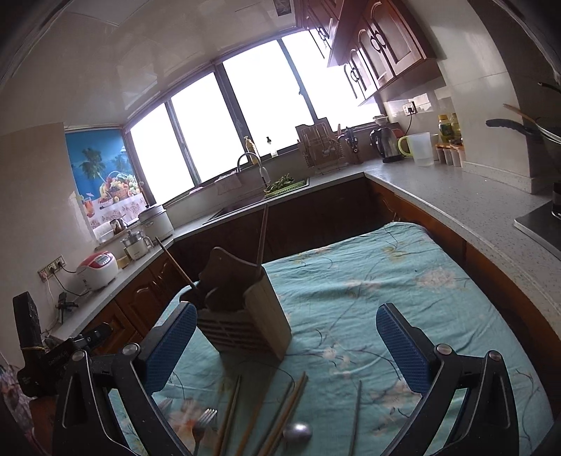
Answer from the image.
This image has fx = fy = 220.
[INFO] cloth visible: True
